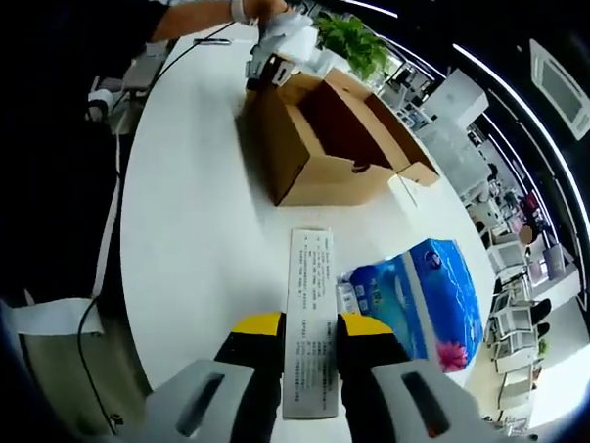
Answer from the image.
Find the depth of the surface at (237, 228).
22.1 centimetres, roughly.
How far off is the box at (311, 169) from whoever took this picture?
Estimated at 20.9 centimetres.
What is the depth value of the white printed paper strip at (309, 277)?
It's roughly 11.2 centimetres from the lens.
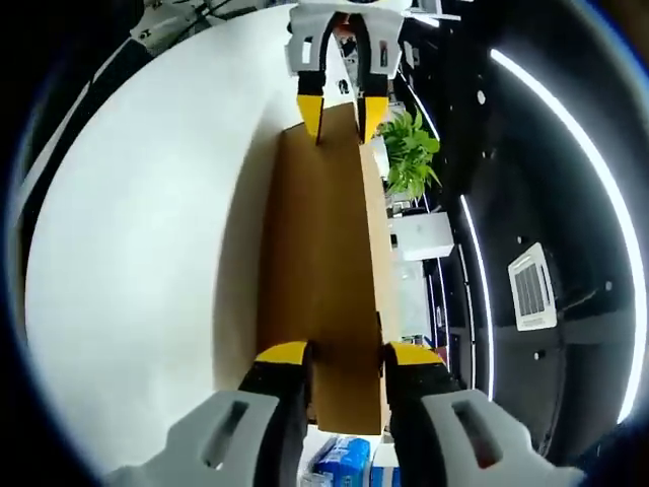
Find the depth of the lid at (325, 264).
13.2 centimetres, roughly.
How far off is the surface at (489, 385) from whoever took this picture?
Estimated at 264.2 centimetres.
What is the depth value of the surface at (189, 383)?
It's roughly 7.7 centimetres from the lens.
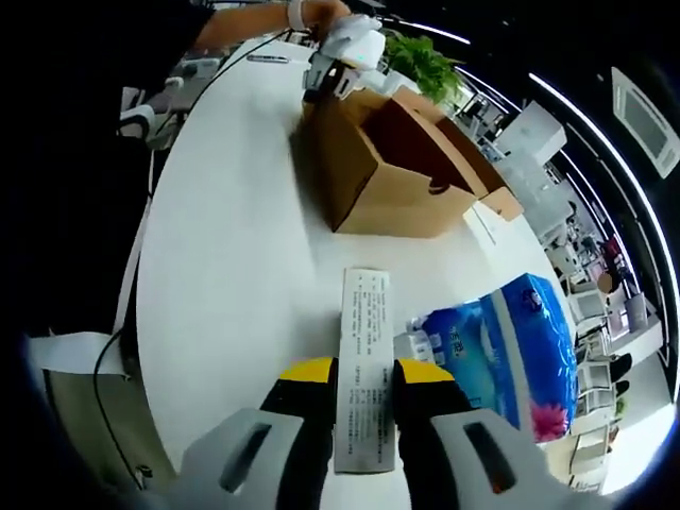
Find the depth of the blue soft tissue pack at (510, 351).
12.6 centimetres, roughly.
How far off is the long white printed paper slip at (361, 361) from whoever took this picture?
Estimated at 10.0 centimetres.
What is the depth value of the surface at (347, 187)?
It's roughly 19.9 centimetres from the lens.
